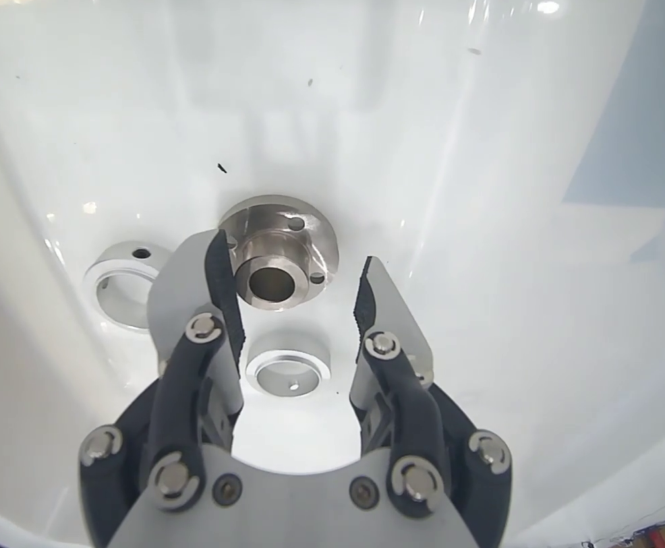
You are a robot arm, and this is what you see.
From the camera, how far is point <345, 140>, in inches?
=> 4.7 inches.
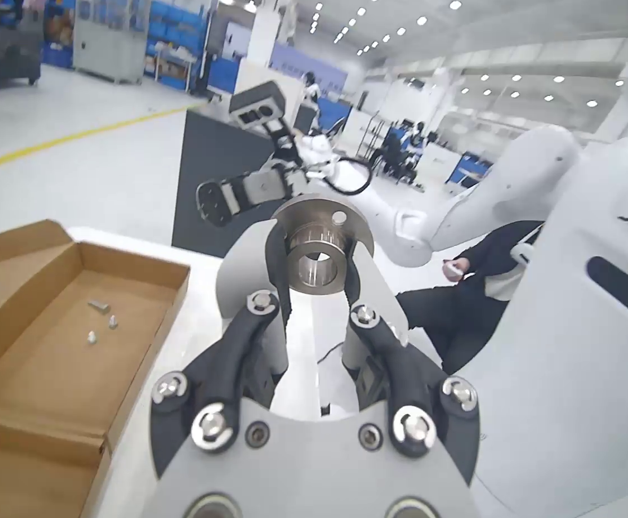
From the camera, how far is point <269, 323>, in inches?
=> 3.5 inches.
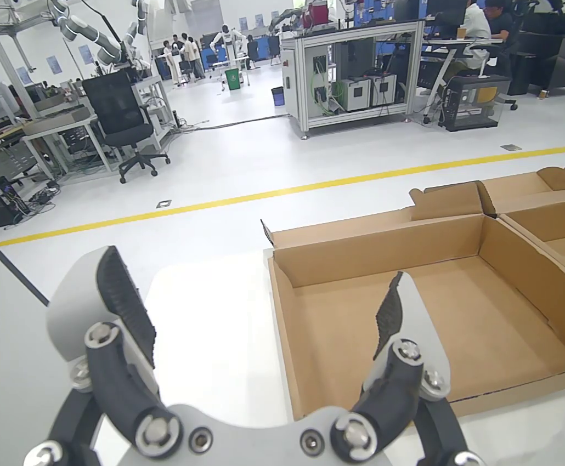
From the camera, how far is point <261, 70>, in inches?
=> 244.8 inches.
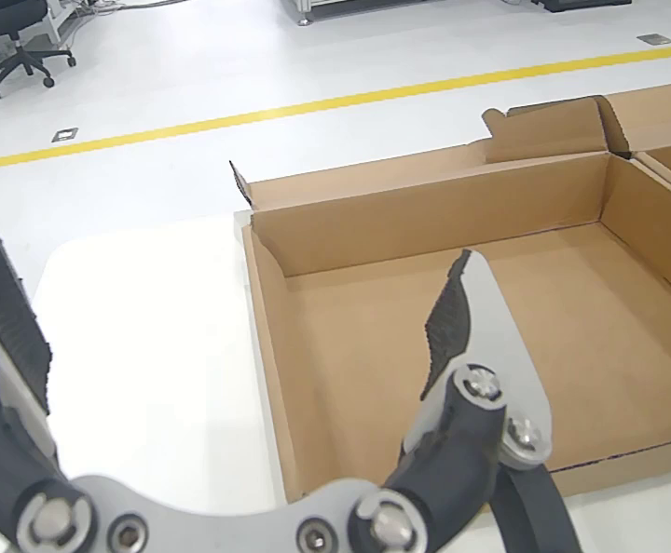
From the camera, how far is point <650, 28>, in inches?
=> 98.6 inches.
